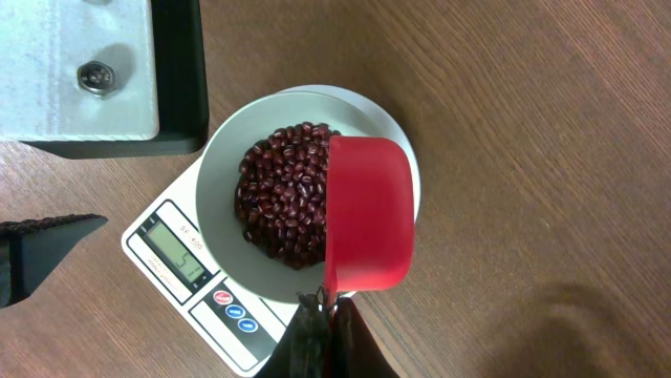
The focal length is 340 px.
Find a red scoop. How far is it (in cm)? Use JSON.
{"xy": [369, 184], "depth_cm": 9.9}
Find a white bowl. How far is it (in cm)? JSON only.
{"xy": [283, 109], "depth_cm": 20.3}
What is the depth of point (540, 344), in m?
0.275
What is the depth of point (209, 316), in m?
0.265
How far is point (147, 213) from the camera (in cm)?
26.1
